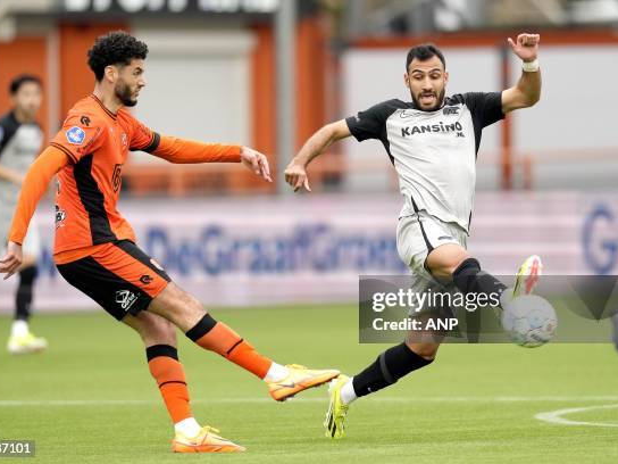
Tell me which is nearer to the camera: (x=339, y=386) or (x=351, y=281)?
(x=339, y=386)

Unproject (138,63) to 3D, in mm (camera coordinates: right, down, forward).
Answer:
(-959, -946, 18997)

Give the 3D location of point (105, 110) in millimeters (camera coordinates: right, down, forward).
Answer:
(-1142, -678, 18980)

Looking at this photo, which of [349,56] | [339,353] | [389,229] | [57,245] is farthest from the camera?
[349,56]

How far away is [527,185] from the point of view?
4457cm

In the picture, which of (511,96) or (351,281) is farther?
(351,281)

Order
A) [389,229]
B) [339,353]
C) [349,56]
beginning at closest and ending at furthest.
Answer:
1. [339,353]
2. [389,229]
3. [349,56]

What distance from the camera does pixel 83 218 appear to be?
1875 cm

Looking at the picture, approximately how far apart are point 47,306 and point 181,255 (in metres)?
1.78

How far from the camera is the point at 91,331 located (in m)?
37.7

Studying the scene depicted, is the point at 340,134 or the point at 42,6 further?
the point at 42,6

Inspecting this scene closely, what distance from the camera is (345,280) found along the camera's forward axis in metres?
42.9

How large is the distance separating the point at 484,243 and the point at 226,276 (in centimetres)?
341

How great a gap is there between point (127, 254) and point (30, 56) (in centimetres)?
4359

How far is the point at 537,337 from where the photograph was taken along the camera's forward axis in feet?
56.4

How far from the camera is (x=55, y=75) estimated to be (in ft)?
203

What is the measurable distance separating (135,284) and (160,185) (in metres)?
25.1

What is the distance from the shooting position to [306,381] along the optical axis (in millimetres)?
18609

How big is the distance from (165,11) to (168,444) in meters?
43.0

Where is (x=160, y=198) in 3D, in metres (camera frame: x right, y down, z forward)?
(-1.87, -0.42, 42.71)

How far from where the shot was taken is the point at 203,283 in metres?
42.2

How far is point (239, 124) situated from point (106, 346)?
98.4 ft

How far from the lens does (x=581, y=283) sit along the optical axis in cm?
4098
